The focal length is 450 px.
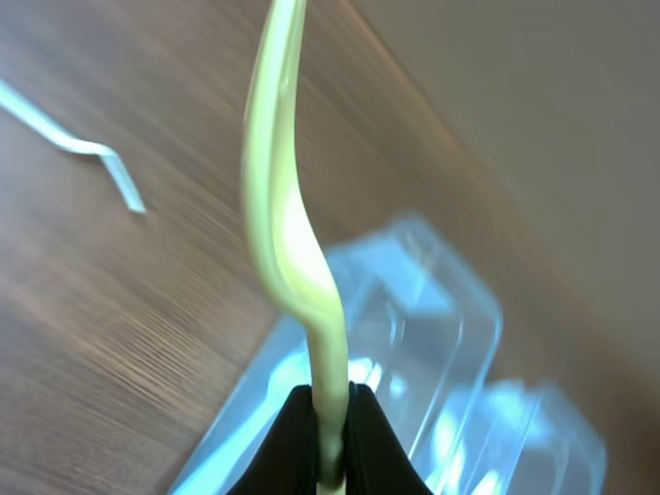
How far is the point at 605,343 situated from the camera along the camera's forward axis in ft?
2.06

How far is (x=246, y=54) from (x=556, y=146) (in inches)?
11.98

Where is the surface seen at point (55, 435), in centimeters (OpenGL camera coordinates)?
(-16.0, -11.0, -26.0)

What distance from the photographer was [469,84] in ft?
1.41

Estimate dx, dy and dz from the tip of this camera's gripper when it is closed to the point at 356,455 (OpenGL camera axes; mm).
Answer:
(4, 4, 31)

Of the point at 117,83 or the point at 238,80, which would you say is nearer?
the point at 117,83

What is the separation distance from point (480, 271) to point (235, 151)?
296mm

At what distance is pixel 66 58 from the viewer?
28.6cm

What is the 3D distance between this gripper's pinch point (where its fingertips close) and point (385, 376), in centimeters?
31.7

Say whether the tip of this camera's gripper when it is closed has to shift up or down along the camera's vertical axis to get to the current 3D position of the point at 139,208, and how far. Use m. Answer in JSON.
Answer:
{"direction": "up", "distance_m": 0.060}

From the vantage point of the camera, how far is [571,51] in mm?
356

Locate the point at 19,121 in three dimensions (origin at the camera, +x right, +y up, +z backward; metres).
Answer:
(-0.186, 0.076, -0.268)

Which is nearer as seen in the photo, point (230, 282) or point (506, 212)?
point (230, 282)

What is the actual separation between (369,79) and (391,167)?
0.09 metres

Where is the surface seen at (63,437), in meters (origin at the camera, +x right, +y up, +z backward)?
(-0.157, -0.113, -0.263)

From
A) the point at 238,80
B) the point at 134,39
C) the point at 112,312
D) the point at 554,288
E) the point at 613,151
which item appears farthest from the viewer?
the point at 554,288

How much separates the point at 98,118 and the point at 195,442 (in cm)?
22.5

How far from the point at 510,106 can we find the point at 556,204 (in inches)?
5.31

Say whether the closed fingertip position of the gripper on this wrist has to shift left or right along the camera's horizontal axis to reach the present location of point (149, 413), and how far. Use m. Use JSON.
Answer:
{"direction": "left", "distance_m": 0.117}

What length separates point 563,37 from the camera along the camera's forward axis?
0.35 metres

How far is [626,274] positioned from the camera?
0.52 metres

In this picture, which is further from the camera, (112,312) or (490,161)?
(490,161)

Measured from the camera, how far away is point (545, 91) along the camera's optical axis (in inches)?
15.55

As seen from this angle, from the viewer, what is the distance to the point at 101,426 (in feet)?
0.90

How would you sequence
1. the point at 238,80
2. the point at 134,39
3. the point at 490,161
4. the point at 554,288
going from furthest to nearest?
the point at 554,288 > the point at 490,161 > the point at 238,80 > the point at 134,39

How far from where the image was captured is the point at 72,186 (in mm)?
279
